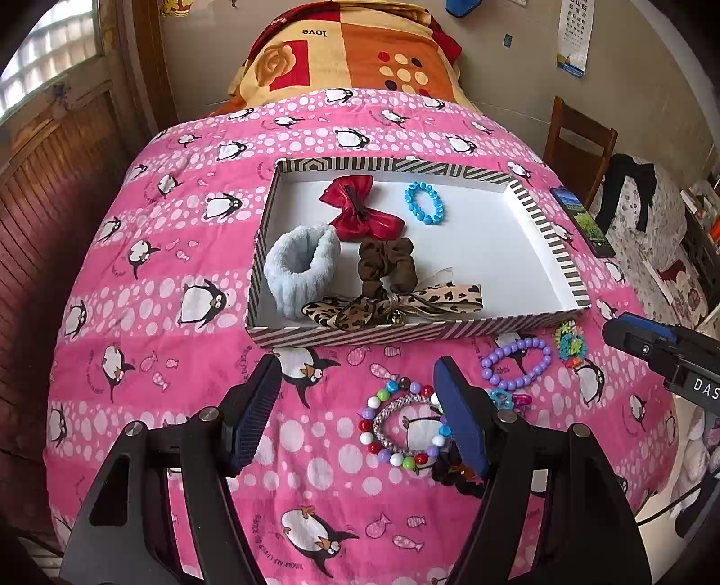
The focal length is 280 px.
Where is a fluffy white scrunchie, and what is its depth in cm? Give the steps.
Location: (311, 254)
Edges: (270, 250), (329, 282)
Size in the image = √((329 − 270)² + (282 − 250)²) = 67 px
Real size ≈ 5.2 cm
Depth = focal length × real size ÷ size in the image = 280 × 5.2 ÷ 67 = 21.7 cm
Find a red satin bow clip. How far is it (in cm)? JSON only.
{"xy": [358, 222], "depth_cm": 28.1}
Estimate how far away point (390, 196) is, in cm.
32.9
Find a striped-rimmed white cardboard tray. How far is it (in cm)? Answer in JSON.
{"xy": [271, 336], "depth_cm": 19.6}
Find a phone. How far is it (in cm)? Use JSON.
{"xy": [566, 198], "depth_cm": 38.8}
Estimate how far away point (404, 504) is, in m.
0.16
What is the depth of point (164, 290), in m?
0.23
